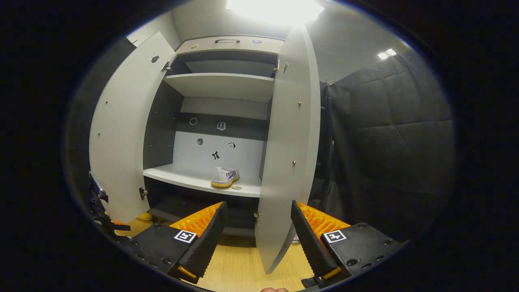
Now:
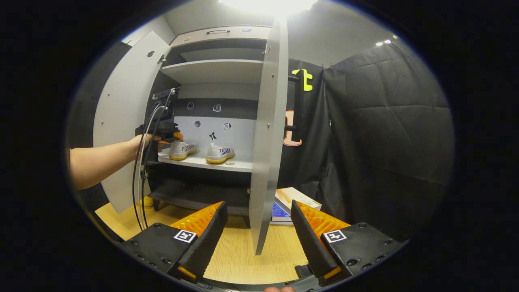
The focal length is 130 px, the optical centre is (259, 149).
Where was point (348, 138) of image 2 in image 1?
[351, 157]
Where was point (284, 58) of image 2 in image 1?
[315, 86]
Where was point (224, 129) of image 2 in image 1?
[228, 149]
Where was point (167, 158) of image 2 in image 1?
[169, 178]
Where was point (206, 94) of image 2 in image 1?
[210, 110]
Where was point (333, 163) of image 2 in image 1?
[335, 182]
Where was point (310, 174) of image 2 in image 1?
[312, 193]
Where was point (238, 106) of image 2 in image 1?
[243, 125]
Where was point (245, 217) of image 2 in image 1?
[250, 239]
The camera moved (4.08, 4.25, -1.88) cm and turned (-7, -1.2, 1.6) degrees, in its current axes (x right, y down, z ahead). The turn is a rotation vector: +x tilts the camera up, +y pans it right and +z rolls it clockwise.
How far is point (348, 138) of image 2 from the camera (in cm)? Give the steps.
In image 1: (351, 157)
Lens distortion: too large to triangulate
Depth by eye ≈ 76.4 cm
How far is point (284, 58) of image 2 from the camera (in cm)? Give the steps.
In image 1: (315, 86)
Lens distortion: too large to triangulate
Depth by eye ≈ 15.6 cm
